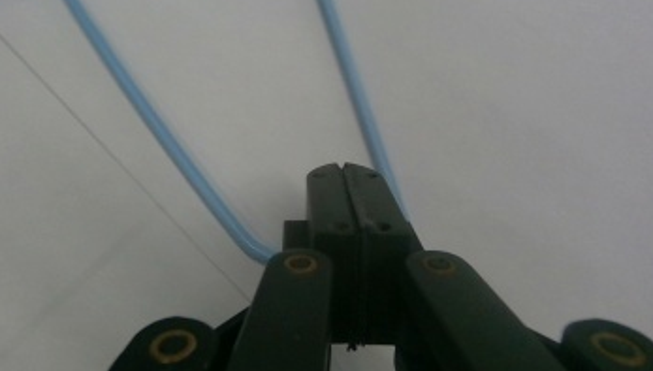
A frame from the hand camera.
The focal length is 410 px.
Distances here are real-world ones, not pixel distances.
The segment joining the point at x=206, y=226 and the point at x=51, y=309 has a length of 5.4 cm.
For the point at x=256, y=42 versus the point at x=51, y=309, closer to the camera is the point at x=51, y=309.
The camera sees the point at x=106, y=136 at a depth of 13.7 cm.
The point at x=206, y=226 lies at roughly 13.2 cm from the camera.
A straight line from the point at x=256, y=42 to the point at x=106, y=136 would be 6.3 cm long.
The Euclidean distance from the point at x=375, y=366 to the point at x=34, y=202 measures 12.3 cm.
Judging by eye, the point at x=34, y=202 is 13.1 cm from the camera.
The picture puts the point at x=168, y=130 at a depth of 13.8 cm.
